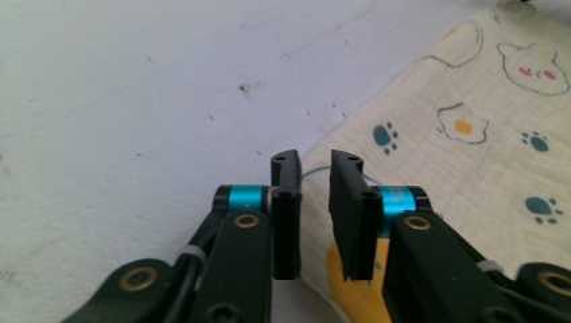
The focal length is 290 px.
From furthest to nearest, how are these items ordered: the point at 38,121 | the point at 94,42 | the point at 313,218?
the point at 94,42, the point at 38,121, the point at 313,218

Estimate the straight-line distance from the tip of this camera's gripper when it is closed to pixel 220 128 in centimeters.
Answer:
6.0

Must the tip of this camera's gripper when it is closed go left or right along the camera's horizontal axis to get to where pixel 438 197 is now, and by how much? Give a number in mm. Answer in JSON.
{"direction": "right", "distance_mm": 62}

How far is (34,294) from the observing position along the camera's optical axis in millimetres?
100

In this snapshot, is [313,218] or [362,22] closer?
[313,218]

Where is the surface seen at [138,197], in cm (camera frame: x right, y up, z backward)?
(-6.2, -1.5, -12.3)

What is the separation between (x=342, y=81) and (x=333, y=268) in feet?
0.397

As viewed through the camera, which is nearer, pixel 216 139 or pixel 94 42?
pixel 216 139

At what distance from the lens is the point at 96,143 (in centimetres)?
13.4

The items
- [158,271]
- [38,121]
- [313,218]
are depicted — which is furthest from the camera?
[38,121]

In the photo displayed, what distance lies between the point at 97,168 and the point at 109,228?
29mm

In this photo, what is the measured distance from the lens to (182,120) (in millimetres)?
148

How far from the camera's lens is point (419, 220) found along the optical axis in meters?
0.071

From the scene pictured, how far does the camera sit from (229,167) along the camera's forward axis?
13.7cm

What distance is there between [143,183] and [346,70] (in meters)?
0.135

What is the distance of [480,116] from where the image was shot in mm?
175

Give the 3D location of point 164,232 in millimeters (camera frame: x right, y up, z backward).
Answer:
(-48, -28, -117)

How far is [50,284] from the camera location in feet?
0.333

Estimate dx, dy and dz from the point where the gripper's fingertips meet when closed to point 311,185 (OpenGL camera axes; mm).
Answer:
(1, -2, -7)

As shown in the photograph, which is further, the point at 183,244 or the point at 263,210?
the point at 183,244

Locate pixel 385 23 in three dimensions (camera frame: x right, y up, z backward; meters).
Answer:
(0.077, 0.106, -0.223)

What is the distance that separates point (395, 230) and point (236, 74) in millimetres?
134

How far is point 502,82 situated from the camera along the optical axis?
0.197 m

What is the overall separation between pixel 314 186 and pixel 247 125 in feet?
0.174

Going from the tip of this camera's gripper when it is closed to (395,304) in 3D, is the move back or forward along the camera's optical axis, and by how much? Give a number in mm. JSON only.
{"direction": "back", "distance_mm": 46}

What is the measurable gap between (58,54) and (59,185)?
8.5cm

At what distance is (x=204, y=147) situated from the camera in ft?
0.461
